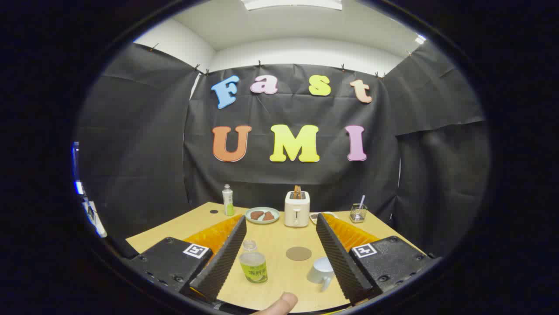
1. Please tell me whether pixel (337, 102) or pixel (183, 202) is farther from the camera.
pixel (337, 102)
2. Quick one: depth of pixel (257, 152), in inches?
38.1
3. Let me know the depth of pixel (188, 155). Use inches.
35.8
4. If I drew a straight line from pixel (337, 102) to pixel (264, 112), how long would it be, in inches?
23.1
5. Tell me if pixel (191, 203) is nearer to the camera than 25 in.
no
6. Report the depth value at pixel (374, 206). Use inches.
35.4
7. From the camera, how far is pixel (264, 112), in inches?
39.6
